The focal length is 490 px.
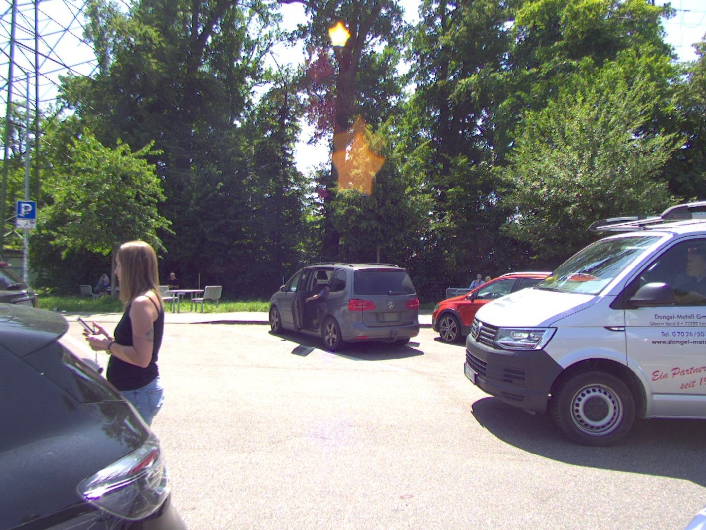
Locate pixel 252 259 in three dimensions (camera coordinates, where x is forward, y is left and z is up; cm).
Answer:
(2844, 596, 33)

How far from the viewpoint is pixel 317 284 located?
10390 millimetres

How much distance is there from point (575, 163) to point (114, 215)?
1659cm

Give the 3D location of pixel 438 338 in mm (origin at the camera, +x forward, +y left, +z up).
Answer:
(10852, -1852, -1552)

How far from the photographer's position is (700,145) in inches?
879

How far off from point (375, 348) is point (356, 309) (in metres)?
1.03

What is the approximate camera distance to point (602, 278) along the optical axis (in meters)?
4.95

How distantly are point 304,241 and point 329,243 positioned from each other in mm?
2600

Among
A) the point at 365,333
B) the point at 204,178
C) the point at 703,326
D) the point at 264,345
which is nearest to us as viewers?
the point at 703,326

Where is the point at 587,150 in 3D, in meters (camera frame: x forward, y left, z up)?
(18.50, -8.53, 4.00)

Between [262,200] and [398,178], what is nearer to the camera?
[398,178]

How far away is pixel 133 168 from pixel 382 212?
9111 mm

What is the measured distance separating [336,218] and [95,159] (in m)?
9.45

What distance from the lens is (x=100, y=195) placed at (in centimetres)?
1705

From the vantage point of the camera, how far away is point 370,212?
1797 centimetres

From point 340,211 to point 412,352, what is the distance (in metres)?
9.82

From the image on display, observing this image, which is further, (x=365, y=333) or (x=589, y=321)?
(x=365, y=333)

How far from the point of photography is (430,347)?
9741mm

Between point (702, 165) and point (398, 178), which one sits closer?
point (398, 178)

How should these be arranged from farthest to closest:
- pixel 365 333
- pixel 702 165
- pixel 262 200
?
pixel 262 200 > pixel 702 165 > pixel 365 333

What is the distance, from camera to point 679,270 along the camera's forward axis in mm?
5579

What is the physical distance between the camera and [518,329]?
466 centimetres

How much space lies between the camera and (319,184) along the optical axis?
2844 cm
